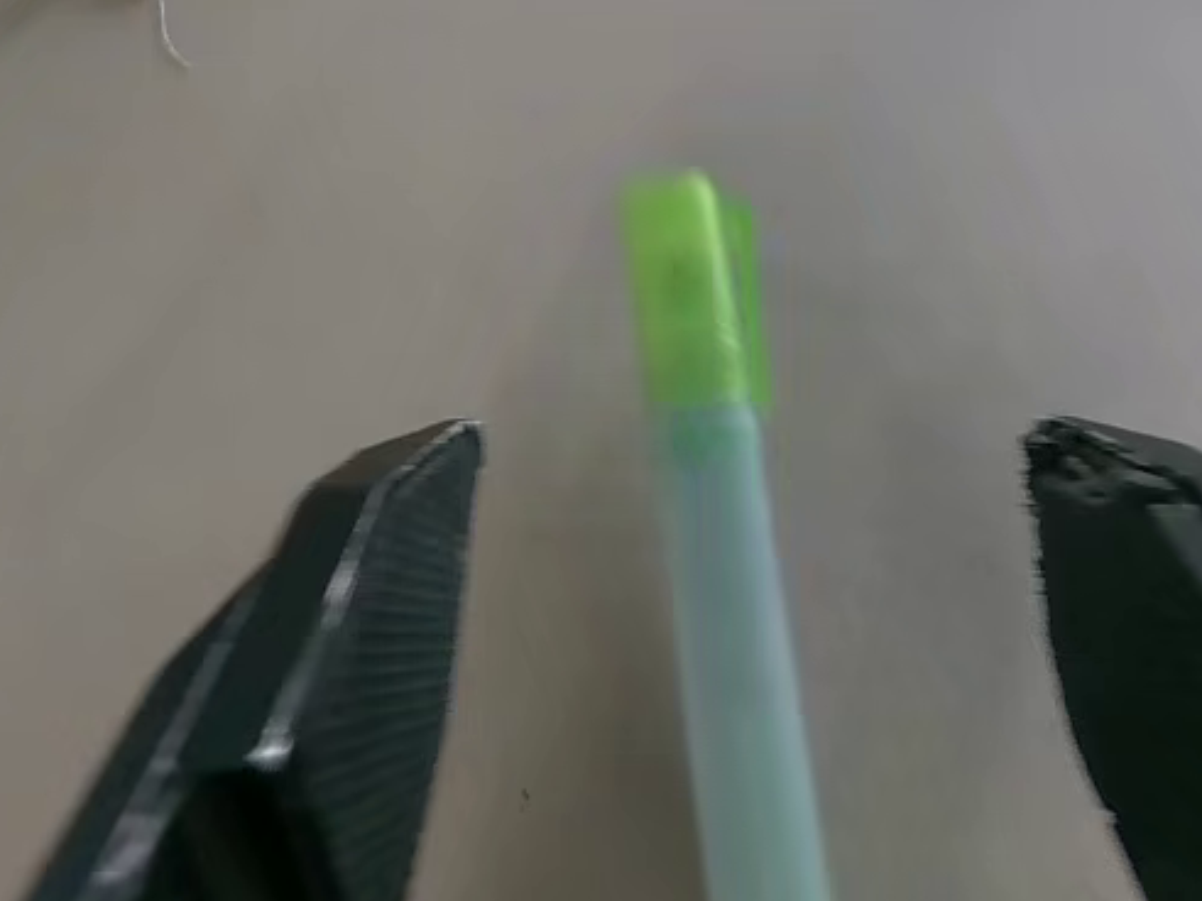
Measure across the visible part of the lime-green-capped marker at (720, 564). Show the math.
Physical size ≈ 1.2 cm
Edge pixels: (669, 571), (776, 558)
Apparent size = √((776 − 669)² + (571 − 558)²) = 108 px
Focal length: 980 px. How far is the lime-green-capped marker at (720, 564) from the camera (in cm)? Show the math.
Distance = focal length × physical size / apparent size = 980 × 1.2 / 108 = 10.9 cm
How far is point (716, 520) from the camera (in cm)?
10.9
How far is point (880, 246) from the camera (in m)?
0.143
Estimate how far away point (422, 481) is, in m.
0.086
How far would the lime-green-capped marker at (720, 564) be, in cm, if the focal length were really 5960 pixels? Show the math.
Distance = focal length × physical size / apparent size = 5960 × 1.2 / 108 = 66.2 cm
